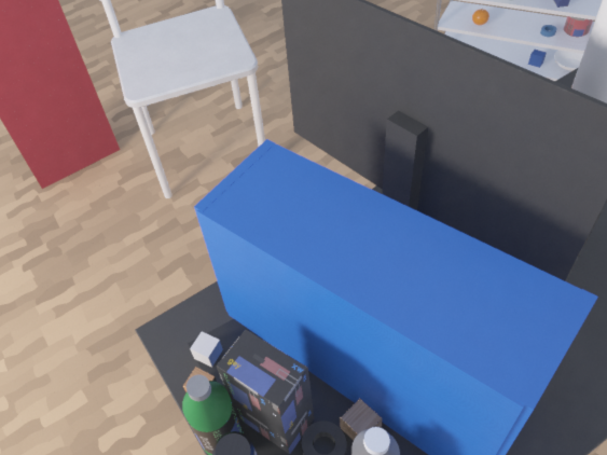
checking depth order, pixel (x=398, y=168) or pixel (x=471, y=41) nearer the camera?
A: pixel (x=398, y=168)
B: pixel (x=471, y=41)
A
How far away does pixel (x=125, y=224) sit from the point where this was shot?
A: 2.065 m
B: 1.031 m
A
Is pixel (x=373, y=131) in front of pixel (x=431, y=447), as seen from the camera?
A: No
B: Yes
A
What's the range from the camera to the cube seen at (x=206, y=348)?
A: 0.286 m
B: 0.515 m
C: 0.928 m
D: 0.159 m
C
I need to know which of pixel (x=450, y=50) and pixel (x=247, y=314) is farther from the camera.
A: pixel (x=450, y=50)
B: pixel (x=247, y=314)
B
